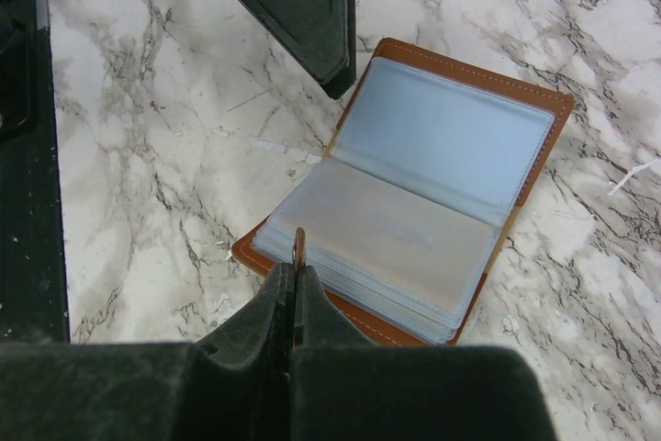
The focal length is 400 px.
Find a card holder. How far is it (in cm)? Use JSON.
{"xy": [408, 201], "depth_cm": 19.3}
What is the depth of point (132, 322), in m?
0.214
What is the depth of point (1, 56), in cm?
31.0
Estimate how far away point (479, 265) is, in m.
0.167
